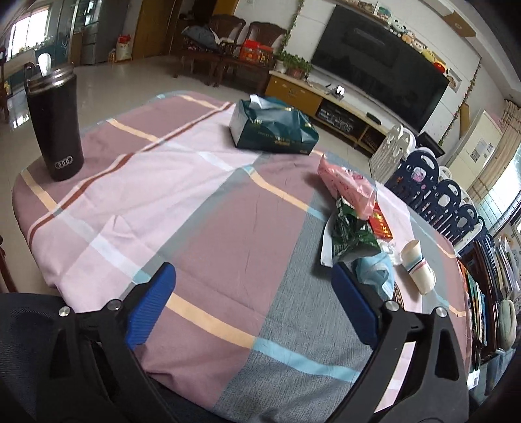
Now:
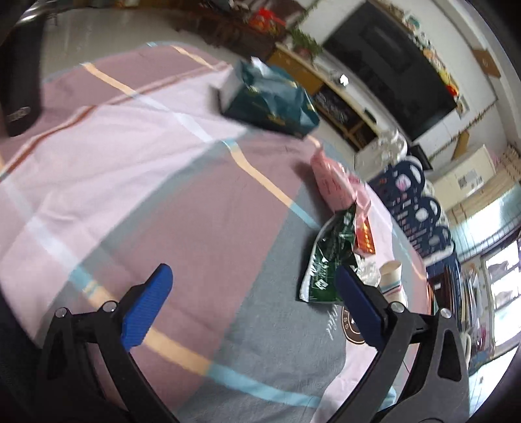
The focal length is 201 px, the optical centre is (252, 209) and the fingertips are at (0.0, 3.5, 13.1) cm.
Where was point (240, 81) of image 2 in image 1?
[244, 116]
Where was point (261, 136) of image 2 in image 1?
[272, 159]
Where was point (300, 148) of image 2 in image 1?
[307, 162]
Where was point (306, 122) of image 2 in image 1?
[307, 139]
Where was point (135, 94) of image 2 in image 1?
[161, 141]
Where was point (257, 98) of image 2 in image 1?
[261, 128]
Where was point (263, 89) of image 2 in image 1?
[264, 119]
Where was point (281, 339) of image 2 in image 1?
[316, 317]
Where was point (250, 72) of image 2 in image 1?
[250, 107]
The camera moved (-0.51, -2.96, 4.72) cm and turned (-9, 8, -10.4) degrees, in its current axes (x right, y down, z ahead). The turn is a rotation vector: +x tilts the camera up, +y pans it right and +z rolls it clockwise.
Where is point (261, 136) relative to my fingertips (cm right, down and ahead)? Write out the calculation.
Same point in image 1: (272, 159)
Lens distortion: small
Without the rotation = (272, 159) rotated by (9, -8, 10.4) degrees = (256, 127)
Shift in y = 127 - 136 = -9 px, too small to triangulate
Estimated depth ≈ 27.9 cm
Right of the camera ≈ 1.4 cm
Down from the camera ≈ -10.5 cm
Offset = (right, down, depth) - fingertips = (1.4, -10.5, 27.9) - (0.0, 3.5, 13.1) = (1.4, -14.0, 14.8) cm
Would the fingertips close on that exact spot? no
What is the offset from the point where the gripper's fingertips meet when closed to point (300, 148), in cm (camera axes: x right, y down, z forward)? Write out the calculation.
Same point in image 1: (307, 162)
Lens distortion: too large to triangulate
Estimated depth ≈ 32.0 cm
Right of the camera ≈ 8.1 cm
Down from the camera ≈ -10.3 cm
Offset = (right, down, depth) - fingertips = (8.1, -10.3, 32.0) - (0.0, 3.5, 13.1) = (8.1, -13.8, 18.9) cm
Would the fingertips close on that exact spot? no
